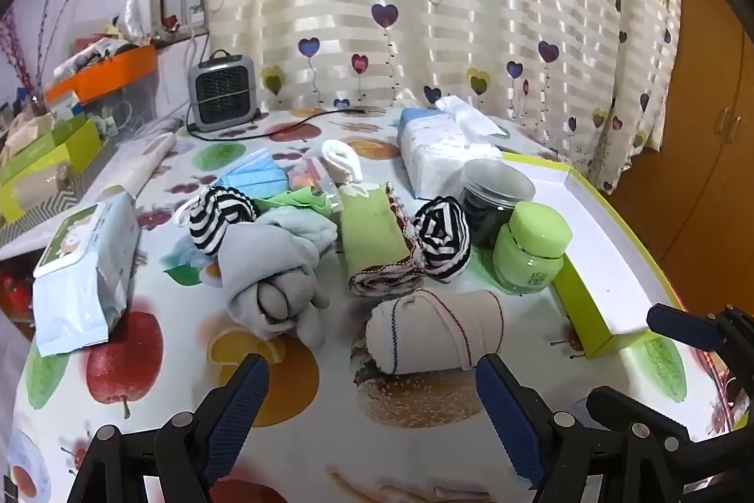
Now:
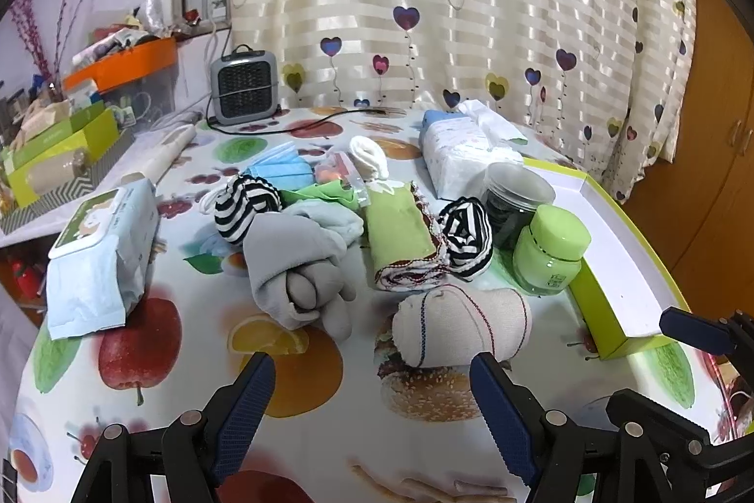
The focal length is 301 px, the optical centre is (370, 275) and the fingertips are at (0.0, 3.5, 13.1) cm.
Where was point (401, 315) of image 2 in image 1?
[374, 322]
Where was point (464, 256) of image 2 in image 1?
[441, 257]
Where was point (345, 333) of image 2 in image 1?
[318, 341]
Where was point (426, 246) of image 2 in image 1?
[400, 250]
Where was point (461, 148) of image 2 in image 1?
[436, 147]
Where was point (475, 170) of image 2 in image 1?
[452, 169]
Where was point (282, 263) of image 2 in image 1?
[253, 274]
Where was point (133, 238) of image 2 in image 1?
[113, 253]
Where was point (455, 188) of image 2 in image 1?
[432, 187]
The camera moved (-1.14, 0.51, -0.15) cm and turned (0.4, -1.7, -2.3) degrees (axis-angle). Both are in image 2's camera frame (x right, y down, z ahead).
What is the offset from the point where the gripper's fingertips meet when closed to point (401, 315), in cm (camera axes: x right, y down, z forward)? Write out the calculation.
In image 1: (374, 322)
Lens distortion: small
With the camera's turn undone = (374, 322) rotated by (-0.4, 1.7, 2.3) degrees = (381, 324)
Parallax in x = 381 - 401 = -20 px
Pixels from centre = 381 - 370 = 11 px
Depth = (focal length · move right - pixels from centre · move ahead) / parallax = (301 · (-1.14) - 11 · (-0.15)) / (-20) = (-343.14 - (-1.65)) / (-20) = -341.49 / (-20) = 17.1 cm
Right of the camera = (x - centre x) · depth / focal length = (401 - 370) · 17.1 / 301 = 1.8 cm
Down from the camera = (y - centre y) · depth / focal length = (315 - 275) · 17.1 / 301 = 2.3 cm
From the fingertips = (right, down, depth) - fingertips = (1.8, 2.3, 17.1) - (0.0, 3.5, 13.1) = (1.8, -1.2, 4.0) cm
Between the fingers? no
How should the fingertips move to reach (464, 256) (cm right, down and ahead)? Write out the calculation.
In image 1: (441, 257)
Lens distortion: too large to triangulate
Depth ≈ 22.0 cm
Right of the camera ≈ 7.1 cm
Down from the camera ≈ -1.4 cm
From the fingertips = (right, down, depth) - fingertips = (7.1, -1.4, 22.0) - (0.0, 3.5, 13.1) = (7.1, -4.9, 8.9) cm
Between the fingers? no
